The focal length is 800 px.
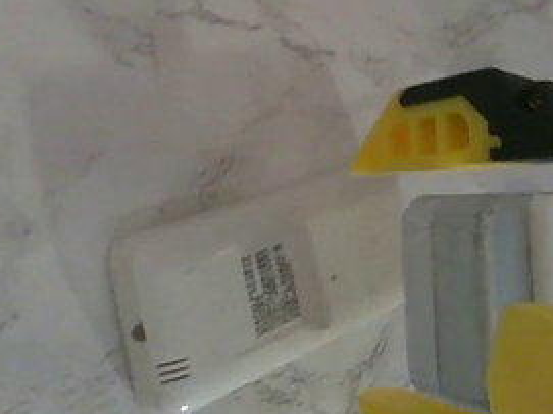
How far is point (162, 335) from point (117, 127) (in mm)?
64

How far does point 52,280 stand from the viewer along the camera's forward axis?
227 millimetres

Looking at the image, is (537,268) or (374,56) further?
(374,56)

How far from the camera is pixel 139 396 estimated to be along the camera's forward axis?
0.806ft

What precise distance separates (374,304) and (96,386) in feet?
0.352

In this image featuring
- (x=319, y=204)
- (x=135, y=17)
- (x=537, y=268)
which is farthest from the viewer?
(x=319, y=204)

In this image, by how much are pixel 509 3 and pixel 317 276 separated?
0.709ft

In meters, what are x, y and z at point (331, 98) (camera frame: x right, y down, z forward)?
(0.021, -0.043, 0.315)

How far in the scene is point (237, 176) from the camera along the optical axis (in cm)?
27.8

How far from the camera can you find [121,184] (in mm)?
245

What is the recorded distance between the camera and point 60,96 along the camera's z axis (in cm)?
23.1

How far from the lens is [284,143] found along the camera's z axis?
295 mm

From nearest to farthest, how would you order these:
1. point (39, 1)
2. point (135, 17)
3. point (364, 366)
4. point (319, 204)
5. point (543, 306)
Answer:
point (543, 306)
point (39, 1)
point (135, 17)
point (319, 204)
point (364, 366)

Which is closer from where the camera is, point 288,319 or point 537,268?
point 537,268

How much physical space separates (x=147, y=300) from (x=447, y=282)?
97 millimetres

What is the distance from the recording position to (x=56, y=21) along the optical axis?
9.08 inches

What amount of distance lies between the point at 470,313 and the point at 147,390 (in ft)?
0.379

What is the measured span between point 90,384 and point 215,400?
0.048 metres

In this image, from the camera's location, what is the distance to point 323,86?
31.2 cm

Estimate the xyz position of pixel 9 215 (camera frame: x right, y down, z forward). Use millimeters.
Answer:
(-74, 2, 219)

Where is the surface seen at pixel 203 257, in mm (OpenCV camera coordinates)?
(-22, 15, 243)

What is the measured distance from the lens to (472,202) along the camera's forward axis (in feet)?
0.536
